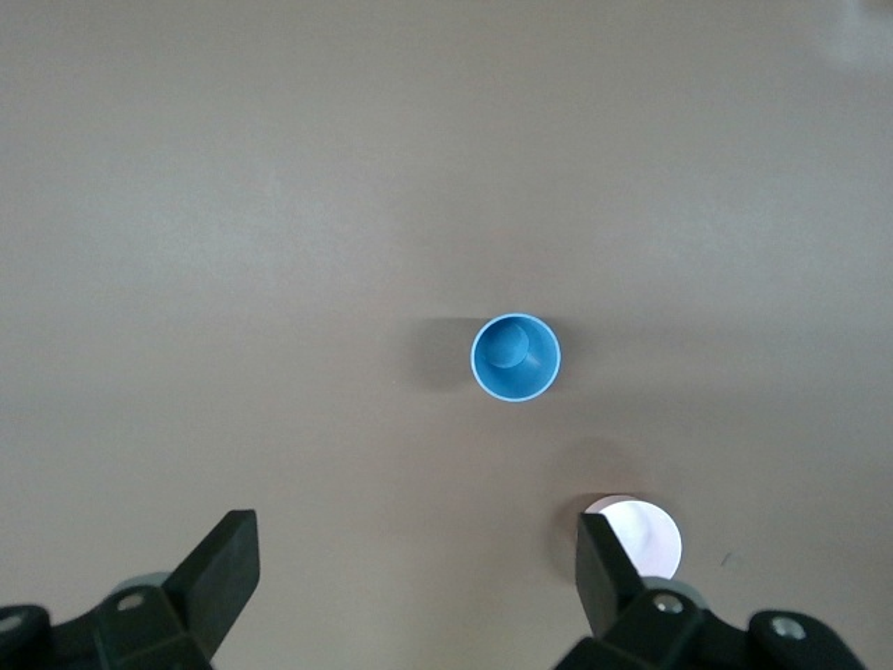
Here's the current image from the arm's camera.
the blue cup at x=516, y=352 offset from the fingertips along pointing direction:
17.3 in.
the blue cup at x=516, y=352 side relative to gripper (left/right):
Right.
